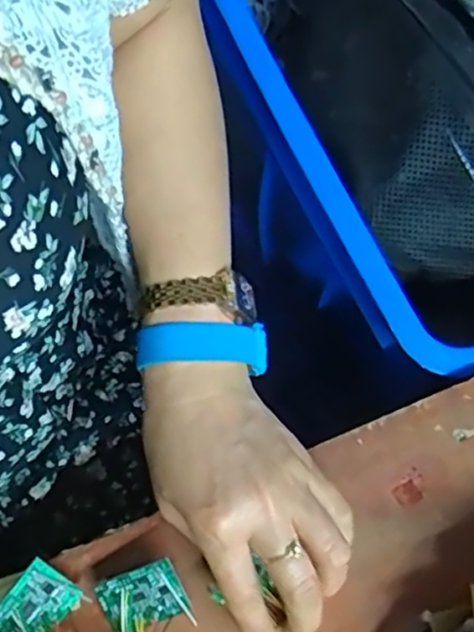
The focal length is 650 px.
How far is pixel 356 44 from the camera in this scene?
476 mm

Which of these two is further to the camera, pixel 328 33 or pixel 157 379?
pixel 328 33

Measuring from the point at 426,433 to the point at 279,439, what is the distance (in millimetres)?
96

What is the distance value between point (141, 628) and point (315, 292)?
0.31 metres

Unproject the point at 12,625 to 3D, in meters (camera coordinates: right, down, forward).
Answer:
(-0.113, 0.156, 0.317)

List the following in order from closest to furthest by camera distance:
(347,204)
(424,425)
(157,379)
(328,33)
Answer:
(157,379) → (424,425) → (347,204) → (328,33)

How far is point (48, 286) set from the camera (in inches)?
10.29

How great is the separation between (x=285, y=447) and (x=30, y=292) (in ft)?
0.47

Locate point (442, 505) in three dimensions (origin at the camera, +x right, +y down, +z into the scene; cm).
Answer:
(11.1, 10.3, 35.0)

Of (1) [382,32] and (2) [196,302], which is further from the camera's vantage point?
(1) [382,32]

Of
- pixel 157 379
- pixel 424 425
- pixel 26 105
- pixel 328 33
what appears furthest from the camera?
pixel 328 33

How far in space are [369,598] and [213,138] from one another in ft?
0.87

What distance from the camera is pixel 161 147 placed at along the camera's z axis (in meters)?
0.36

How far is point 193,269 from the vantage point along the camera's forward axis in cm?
33.7

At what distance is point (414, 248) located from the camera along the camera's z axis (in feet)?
1.57

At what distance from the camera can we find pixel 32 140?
237mm

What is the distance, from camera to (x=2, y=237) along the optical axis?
235mm

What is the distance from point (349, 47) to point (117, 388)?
292 mm

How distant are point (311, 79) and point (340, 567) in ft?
1.14

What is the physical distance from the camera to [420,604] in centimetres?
33.2

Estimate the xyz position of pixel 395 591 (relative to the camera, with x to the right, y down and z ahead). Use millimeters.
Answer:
(83, 145, 336)

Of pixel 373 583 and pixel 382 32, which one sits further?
pixel 382 32

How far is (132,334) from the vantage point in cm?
48.7
